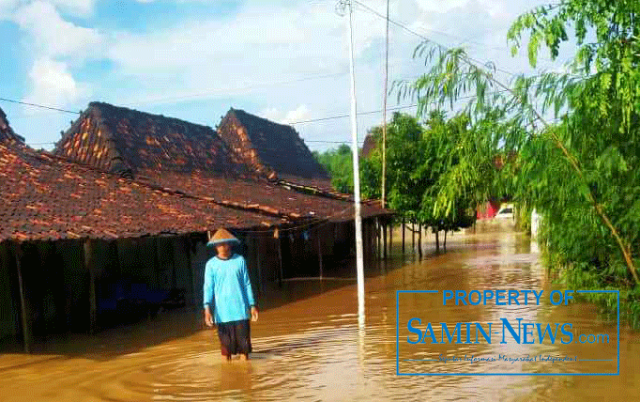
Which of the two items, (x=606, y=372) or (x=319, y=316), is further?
(x=319, y=316)

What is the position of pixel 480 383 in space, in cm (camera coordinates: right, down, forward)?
(175, 199, 715)

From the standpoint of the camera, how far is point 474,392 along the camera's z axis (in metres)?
6.83

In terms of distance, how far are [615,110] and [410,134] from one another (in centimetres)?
1974

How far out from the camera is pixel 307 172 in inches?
1190

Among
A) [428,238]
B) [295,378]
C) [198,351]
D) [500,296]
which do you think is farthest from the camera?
[428,238]

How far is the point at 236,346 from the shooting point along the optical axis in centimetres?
855

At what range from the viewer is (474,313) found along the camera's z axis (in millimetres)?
12297

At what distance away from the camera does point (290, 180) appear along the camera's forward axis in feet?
85.4

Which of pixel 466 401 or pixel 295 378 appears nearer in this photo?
pixel 466 401

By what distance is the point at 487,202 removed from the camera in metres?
8.69

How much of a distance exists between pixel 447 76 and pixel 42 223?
254 inches

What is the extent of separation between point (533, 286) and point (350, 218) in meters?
6.64

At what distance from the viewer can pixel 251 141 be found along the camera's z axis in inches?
1082

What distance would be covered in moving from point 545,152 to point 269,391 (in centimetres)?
431

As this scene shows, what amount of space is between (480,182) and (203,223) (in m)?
6.51

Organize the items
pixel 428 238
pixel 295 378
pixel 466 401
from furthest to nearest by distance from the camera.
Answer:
pixel 428 238 → pixel 295 378 → pixel 466 401

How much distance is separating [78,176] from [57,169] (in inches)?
17.2

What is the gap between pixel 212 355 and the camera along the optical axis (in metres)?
9.34

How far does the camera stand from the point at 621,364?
7719 millimetres

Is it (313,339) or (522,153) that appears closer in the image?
(522,153)

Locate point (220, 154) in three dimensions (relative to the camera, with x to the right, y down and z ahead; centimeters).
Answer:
(-369, -172, 2428)

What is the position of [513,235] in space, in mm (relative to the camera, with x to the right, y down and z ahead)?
(11268, 1992, 38188)
